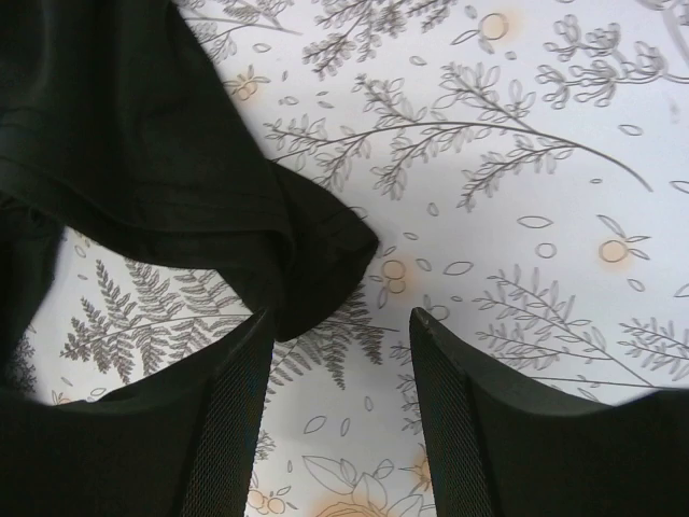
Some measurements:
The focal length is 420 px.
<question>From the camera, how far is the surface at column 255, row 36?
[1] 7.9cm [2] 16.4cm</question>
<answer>2</answer>
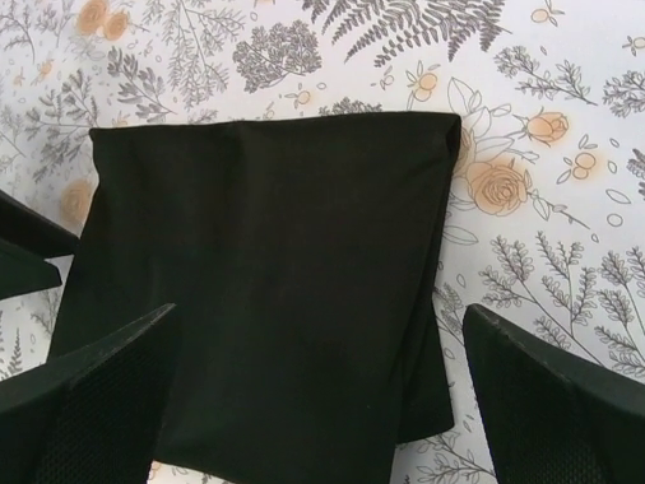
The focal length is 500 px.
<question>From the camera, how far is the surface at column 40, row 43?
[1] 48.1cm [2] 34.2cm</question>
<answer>1</answer>
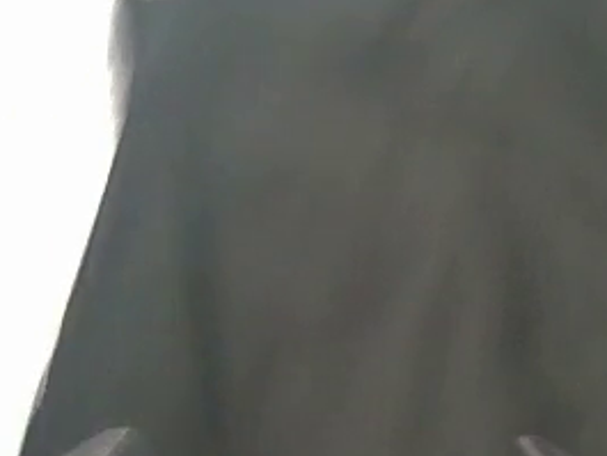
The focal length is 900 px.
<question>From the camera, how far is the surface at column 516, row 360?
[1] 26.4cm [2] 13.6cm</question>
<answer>1</answer>
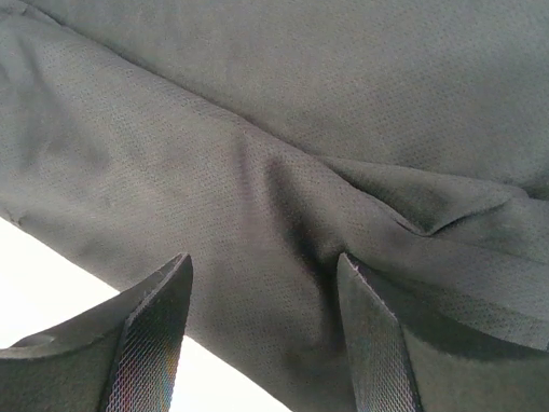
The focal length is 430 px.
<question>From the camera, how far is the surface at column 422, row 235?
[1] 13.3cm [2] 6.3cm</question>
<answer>1</answer>
